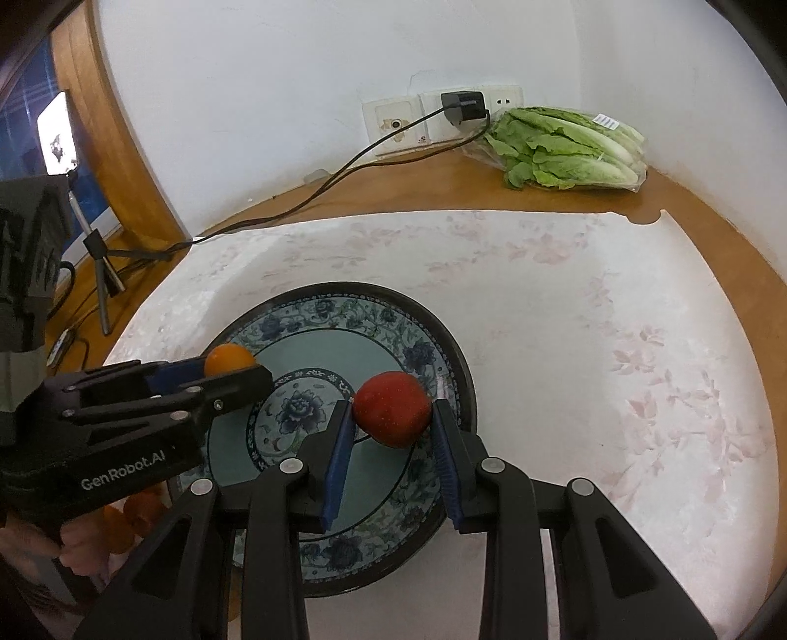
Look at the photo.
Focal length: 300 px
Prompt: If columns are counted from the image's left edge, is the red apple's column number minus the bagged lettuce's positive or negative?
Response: Negative.

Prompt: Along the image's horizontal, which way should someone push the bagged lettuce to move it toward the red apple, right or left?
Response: Left.

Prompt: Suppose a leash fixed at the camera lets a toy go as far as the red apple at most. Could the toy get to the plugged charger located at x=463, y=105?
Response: No.

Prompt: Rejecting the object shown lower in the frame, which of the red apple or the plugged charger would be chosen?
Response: The plugged charger.

